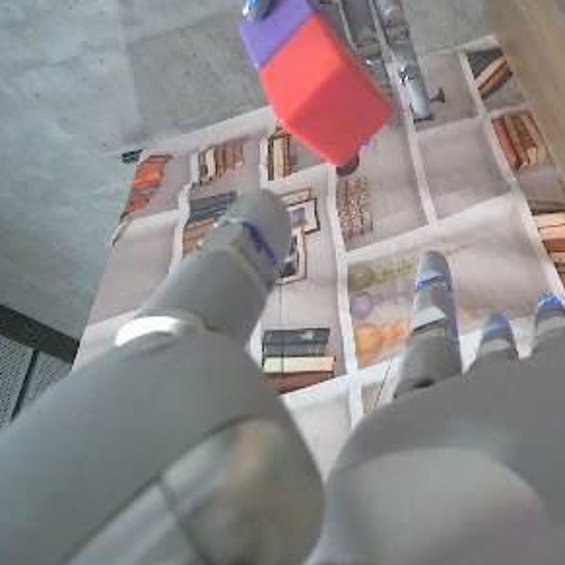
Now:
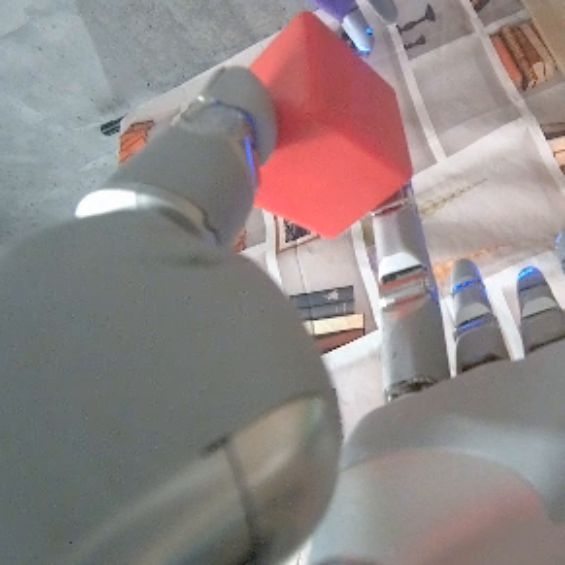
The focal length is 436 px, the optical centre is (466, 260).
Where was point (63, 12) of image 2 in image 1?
[112, 51]
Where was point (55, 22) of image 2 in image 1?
[103, 58]
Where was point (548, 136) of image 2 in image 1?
[534, 212]
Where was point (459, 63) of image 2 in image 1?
[461, 140]
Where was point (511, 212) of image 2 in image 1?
[492, 277]
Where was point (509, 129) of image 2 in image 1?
[499, 201]
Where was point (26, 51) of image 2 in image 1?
[70, 79]
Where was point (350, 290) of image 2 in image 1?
[326, 332]
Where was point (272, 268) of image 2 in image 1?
hidden
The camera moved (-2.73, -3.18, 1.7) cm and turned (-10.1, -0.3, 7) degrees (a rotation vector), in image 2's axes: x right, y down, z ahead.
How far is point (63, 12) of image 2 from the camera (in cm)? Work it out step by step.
Same point in image 1: (112, 51)
Lens distortion: small, but non-square pixels can throw off triangulation
Depth: about 76.0 cm
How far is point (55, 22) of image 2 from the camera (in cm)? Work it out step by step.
Same point in image 1: (103, 58)
Lens distortion: small, but non-square pixels can throw off triangulation
Depth: about 76.8 cm
